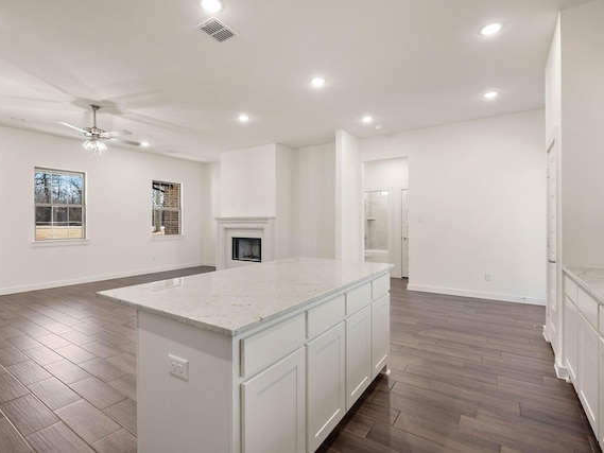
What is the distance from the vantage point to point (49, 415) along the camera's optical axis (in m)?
2.00

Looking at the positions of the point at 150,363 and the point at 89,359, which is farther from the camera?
the point at 89,359

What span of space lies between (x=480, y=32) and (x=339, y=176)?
307 cm

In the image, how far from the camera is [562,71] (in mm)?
2424

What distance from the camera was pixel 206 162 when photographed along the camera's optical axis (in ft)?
28.3

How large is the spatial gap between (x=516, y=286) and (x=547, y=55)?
10.4 feet

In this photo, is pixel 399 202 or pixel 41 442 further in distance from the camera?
pixel 399 202

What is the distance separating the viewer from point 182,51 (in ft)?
9.74

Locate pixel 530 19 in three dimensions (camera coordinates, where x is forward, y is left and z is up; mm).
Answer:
(2551, -1840, 1671)

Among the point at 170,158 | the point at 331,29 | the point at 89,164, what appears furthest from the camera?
the point at 170,158

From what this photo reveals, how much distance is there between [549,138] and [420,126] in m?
2.55

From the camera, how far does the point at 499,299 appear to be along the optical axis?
4.83 m

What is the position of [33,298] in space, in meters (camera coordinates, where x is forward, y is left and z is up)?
(5.00, 4.31, -1.16)

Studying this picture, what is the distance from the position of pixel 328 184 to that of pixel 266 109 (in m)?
2.40

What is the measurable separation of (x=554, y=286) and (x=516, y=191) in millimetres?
2380

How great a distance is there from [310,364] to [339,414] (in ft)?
1.69

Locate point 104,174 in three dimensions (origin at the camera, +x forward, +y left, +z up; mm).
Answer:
(6595, 4171, 1100)

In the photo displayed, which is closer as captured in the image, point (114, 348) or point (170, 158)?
point (114, 348)

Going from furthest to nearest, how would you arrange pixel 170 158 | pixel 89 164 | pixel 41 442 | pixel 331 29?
1. pixel 170 158
2. pixel 89 164
3. pixel 331 29
4. pixel 41 442

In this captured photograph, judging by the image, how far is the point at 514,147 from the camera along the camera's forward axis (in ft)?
15.6

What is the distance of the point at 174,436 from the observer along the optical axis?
4.34 feet

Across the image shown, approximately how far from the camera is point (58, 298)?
16.4 feet

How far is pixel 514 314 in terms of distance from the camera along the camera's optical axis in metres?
4.12
